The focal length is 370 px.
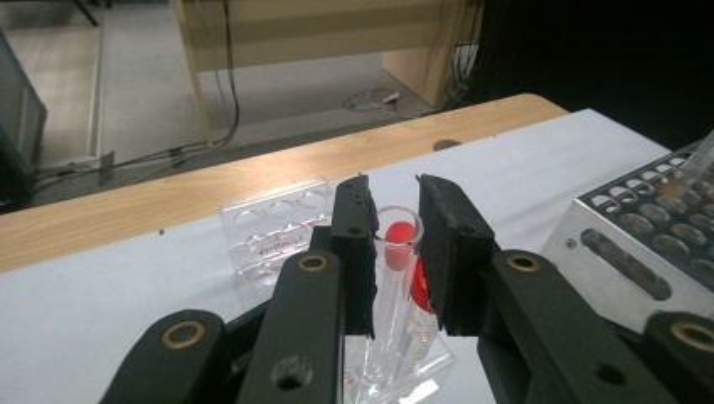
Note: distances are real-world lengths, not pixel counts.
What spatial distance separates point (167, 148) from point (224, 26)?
1.954ft

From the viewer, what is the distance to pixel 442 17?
160.1 centimetres

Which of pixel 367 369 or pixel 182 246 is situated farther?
pixel 182 246

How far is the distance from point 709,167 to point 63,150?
1.906 meters

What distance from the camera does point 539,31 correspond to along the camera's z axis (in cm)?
122.6

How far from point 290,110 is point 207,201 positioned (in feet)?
5.058

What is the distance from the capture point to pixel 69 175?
53.70 inches

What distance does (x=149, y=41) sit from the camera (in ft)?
8.009

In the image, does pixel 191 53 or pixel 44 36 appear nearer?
pixel 191 53

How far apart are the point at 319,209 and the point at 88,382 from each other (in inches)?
7.00

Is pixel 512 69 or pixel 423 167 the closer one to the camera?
pixel 423 167

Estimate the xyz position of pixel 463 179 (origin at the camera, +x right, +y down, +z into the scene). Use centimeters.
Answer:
(11.9, -2.4, 39.9)

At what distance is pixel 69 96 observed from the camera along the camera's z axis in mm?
1805

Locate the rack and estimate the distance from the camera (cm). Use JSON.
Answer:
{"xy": [268, 221], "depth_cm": 23.8}

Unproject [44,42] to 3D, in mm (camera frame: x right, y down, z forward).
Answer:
(-1954, -997, 2282)

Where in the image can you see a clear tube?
(396, 253)

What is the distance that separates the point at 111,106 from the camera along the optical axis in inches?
69.43

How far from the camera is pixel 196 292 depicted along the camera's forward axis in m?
0.275

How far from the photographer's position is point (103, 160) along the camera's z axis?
144.9cm
